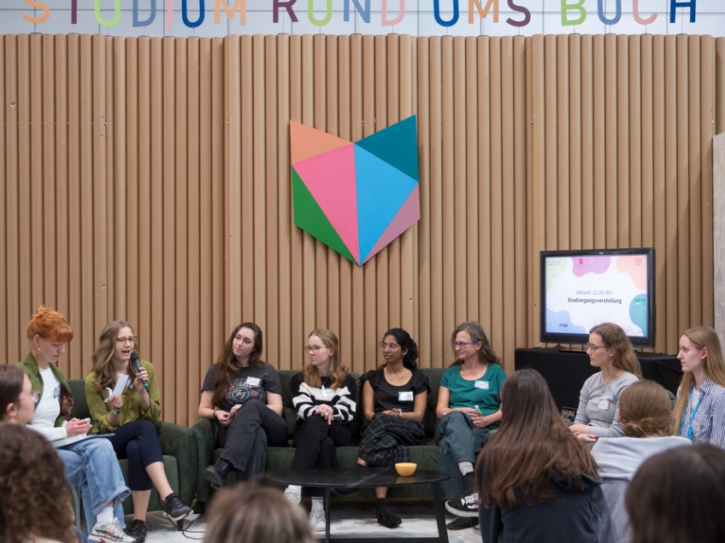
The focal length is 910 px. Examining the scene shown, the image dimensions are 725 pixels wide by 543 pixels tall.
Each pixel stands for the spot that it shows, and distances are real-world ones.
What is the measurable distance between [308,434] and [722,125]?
11.7ft

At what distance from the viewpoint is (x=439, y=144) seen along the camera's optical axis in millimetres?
6414

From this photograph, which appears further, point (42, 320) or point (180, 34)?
point (180, 34)

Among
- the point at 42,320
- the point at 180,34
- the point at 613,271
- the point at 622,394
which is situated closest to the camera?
the point at 622,394

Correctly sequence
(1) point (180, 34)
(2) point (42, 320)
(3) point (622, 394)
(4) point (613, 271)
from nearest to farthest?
(3) point (622, 394)
(2) point (42, 320)
(4) point (613, 271)
(1) point (180, 34)

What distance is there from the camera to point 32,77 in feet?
21.3

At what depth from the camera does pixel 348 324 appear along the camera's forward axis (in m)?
6.44

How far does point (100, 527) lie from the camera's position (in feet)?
15.4

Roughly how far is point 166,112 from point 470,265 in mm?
2398

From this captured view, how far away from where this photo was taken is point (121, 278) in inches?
255

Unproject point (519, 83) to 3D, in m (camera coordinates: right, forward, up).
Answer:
(1.11, 6.40, 1.34)

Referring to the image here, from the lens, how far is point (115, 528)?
185 inches

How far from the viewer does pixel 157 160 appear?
6.51m

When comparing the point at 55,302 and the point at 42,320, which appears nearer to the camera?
the point at 42,320

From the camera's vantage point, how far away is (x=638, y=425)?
3054 mm

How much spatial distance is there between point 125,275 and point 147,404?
1.50m

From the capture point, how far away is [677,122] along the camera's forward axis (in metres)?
6.27

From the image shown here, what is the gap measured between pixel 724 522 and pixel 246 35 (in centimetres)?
564

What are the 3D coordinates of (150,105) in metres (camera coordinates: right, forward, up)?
(-1.48, 6.51, 1.17)

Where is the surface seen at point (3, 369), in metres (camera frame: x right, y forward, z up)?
(-1.24, 3.25, -0.34)

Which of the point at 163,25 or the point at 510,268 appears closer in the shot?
the point at 510,268

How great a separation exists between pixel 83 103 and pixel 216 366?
7.12 ft

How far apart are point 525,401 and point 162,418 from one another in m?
4.14
